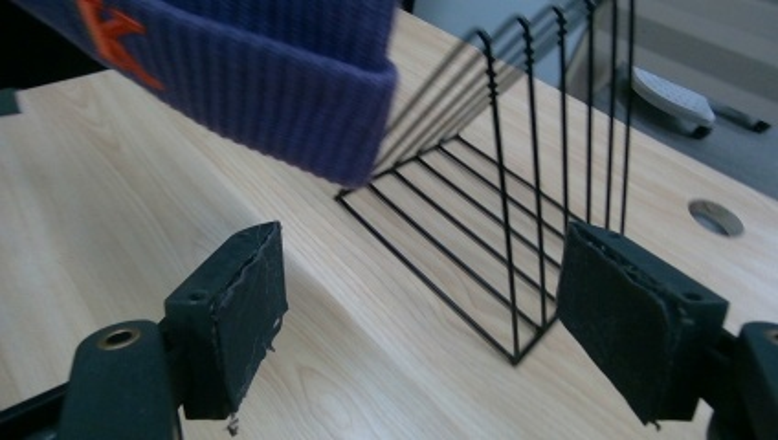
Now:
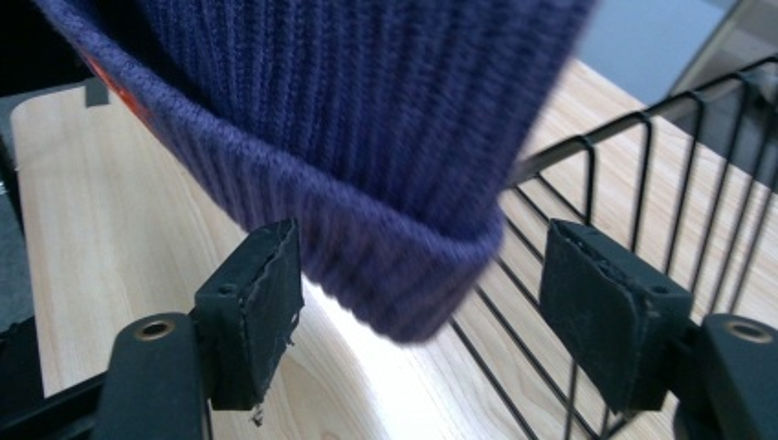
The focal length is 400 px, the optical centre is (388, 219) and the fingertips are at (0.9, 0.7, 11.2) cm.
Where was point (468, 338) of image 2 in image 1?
[420, 270]
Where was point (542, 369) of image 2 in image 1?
[486, 284]
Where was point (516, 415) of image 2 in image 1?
[472, 324]
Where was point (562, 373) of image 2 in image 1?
[503, 285]
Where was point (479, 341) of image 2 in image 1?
[429, 271]
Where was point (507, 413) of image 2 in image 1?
[463, 324]
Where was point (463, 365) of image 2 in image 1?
[418, 293]
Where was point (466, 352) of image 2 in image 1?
[420, 282]
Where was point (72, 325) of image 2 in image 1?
[13, 318]
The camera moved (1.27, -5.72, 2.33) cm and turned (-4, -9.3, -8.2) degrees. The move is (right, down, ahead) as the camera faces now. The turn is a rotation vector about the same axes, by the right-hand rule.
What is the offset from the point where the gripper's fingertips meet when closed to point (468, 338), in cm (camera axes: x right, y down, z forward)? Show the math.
In image 1: (420, 270)
Lens distortion: small
With the camera's turn undone = (420, 270) rotated by (4, 9.3, 8.2) degrees = (480, 252)
Disparity in y = 252 - 338 = -86 px
Pixels from centre = 252 - 219 = 33 px
Depth = (focal length · move down - pixels from centre · move ahead) / disparity = (400 · (-5.72) - 33 · 2.33) / (-86) = (-2288 - 76.89) / (-86) = -2364.89 / (-86) = 27.5 cm
Right of the camera = (x - centre x) · depth / focal length = (468 - 388) · 27.5 / 400 = 5.5 cm
Down from the camera = (y - centre y) · depth / focal length = (338 - 219) · 27.5 / 400 = 8.2 cm
Offset = (right, down, depth) - fingertips = (5.5, 8.2, 27.5) - (0.9, 0.7, 11.2) = (4.6, 7.5, 16.3) cm
Between the fingers? no
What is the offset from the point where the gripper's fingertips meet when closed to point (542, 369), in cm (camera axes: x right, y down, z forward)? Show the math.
In image 1: (486, 284)
Lens distortion: small
With the camera's turn undone = (486, 284) rotated by (4, 9.3, 8.2) degrees = (548, 277)
Disparity in y = 277 - 369 = -92 px
Pixels from centre = 277 - 219 = 58 px
Depth = (focal length · move down - pixels from centre · move ahead) / disparity = (400 · (-5.72) - 58 · 2.33) / (-92) = (-2288 - 135.14) / (-92) = -2423.14 / (-92) = 26.3 cm
Right of the camera = (x - centre x) · depth / focal length = (542 - 388) · 26.3 / 400 = 10.1 cm
Down from the camera = (y - centre y) · depth / focal length = (369 - 219) · 26.3 / 400 = 9.9 cm
Offset = (right, down, depth) - fingertips = (10.1, 9.9, 26.3) - (0.9, 0.7, 11.2) = (9.2, 9.2, 15.1) cm
Between the fingers? no
